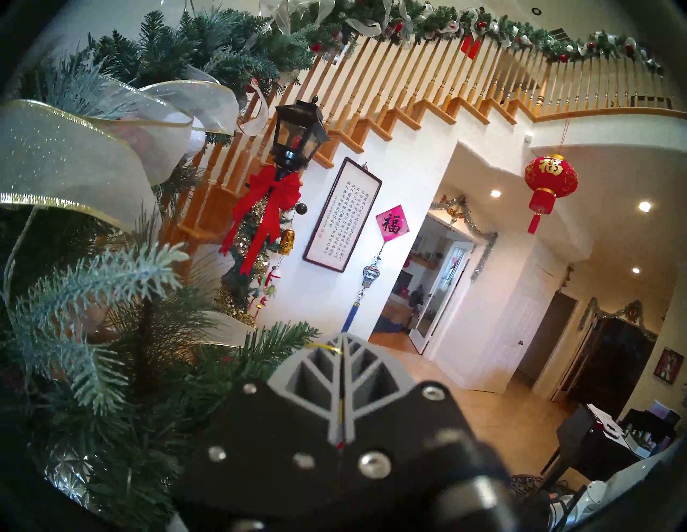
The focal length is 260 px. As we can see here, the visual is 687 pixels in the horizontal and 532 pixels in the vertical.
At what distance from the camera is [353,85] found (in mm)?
1546

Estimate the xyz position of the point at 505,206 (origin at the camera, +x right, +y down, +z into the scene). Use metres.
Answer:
(1.964, -0.724, 2.986)

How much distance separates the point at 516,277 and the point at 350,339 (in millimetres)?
3955

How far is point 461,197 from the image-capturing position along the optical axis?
134.62 inches

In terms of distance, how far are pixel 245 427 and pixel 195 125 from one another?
351 mm

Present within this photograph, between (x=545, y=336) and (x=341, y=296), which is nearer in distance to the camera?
(x=341, y=296)

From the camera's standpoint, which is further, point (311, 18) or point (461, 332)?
point (461, 332)

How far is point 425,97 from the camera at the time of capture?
1.772 metres

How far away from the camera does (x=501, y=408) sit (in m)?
3.306

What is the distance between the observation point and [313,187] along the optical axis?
5.137ft

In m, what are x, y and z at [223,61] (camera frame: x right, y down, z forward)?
(-0.240, -0.412, 0.450)

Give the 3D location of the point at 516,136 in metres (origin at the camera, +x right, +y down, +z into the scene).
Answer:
(1.496, -1.124, 2.029)

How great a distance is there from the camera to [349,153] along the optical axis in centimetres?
161.6

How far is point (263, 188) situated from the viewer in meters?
1.012

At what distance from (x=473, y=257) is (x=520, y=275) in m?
0.764

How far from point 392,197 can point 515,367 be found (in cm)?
373.4

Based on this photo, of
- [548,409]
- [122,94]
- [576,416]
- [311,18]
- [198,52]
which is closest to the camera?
[122,94]

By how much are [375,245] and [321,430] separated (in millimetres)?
1869

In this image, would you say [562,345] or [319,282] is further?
[562,345]

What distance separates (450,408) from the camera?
0.227 feet

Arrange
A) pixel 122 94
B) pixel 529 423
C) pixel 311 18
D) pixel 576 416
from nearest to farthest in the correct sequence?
1. pixel 122 94
2. pixel 311 18
3. pixel 576 416
4. pixel 529 423

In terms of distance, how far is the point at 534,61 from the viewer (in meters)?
1.964

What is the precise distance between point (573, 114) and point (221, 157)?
2583mm
